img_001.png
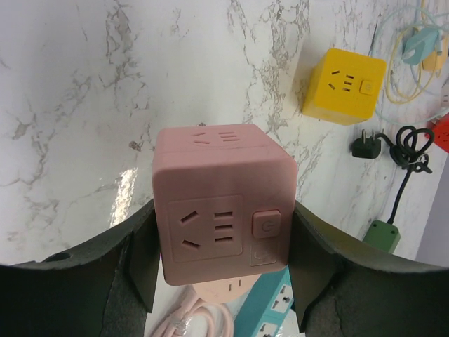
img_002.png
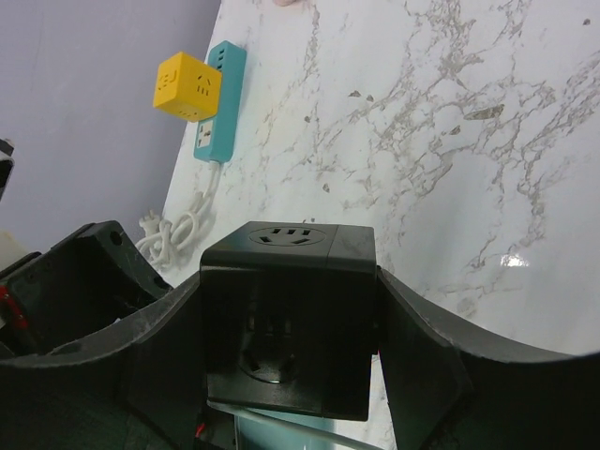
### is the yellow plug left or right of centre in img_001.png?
right

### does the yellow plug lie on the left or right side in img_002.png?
left

